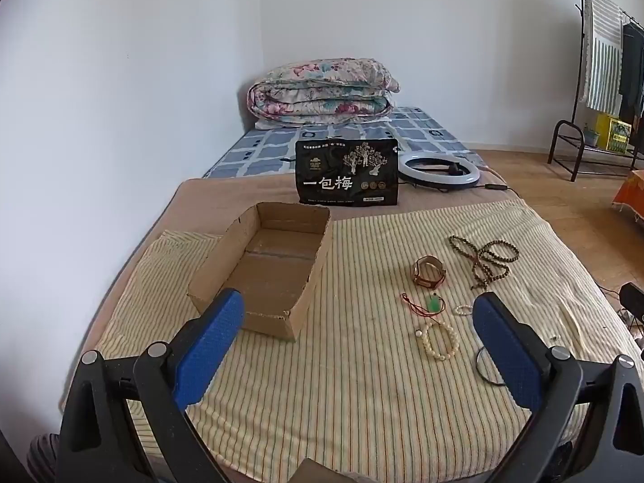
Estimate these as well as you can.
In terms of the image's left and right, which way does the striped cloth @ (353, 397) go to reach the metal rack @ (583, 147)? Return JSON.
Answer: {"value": "right"}
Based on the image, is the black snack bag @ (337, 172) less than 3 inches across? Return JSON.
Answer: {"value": false}
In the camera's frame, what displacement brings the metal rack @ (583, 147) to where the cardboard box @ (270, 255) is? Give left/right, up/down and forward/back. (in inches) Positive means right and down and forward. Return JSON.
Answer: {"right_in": -66.9, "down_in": 20.5, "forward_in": -34.8}
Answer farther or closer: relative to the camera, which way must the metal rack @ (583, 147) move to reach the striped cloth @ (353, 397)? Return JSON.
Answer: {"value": "closer"}
